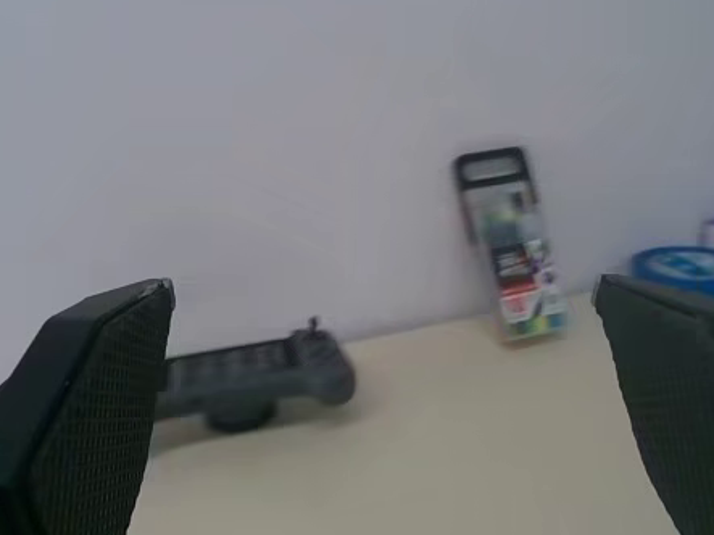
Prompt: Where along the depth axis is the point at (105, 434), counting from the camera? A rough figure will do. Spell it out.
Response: Eight centimetres.

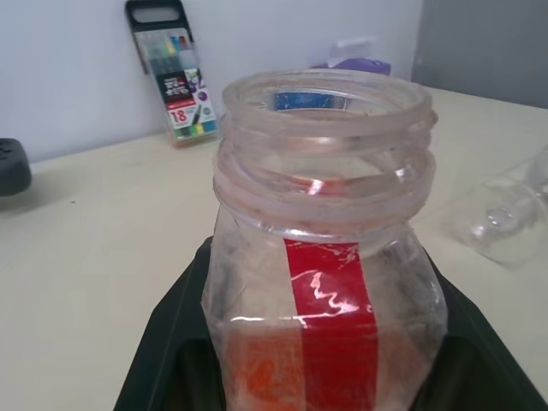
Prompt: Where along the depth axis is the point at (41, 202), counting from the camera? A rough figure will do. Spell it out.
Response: Thirty-seven centimetres.

